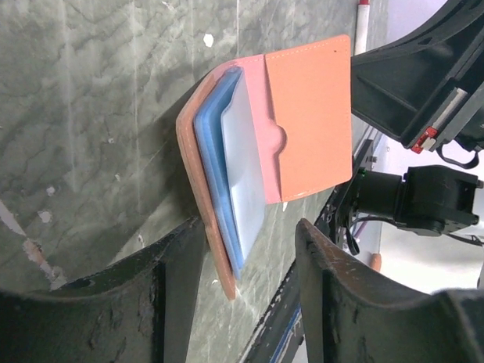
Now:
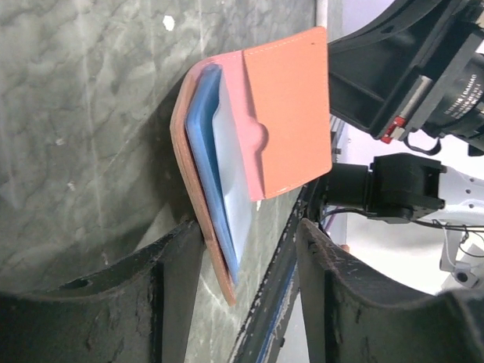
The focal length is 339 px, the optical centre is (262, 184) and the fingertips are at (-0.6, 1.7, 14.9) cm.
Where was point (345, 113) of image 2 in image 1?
[377, 121]
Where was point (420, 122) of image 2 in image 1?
[452, 134]
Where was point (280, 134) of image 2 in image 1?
[299, 137]
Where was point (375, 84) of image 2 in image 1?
[410, 94]
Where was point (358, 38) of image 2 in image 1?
[395, 49]
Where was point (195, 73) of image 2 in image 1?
[216, 73]
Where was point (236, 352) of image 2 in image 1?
[253, 341]
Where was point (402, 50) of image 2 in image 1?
[439, 62]
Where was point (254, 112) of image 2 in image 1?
[273, 114]
